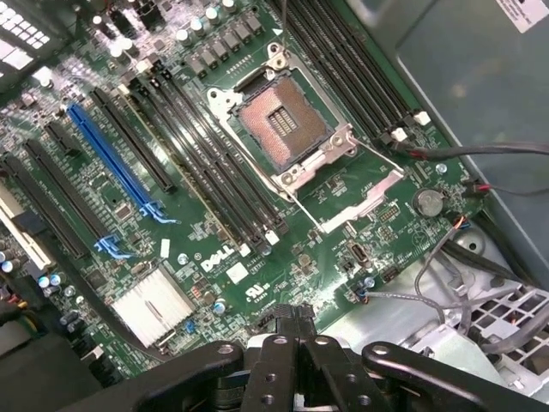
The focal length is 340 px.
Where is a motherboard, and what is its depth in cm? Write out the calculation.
Location: (202, 176)
Edge pixels: (43, 294), (374, 43)
Size in the image = sqrt((374 - 43)^2 + (294 - 43)^2) = 415 px
True size: about 30.5 cm
Distance from the camera = focal length * true size / size in the image = 340 * 30.5 / 415 = 25.0 cm
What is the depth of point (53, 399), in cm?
19.4
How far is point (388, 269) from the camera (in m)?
0.26
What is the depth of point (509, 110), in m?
0.19
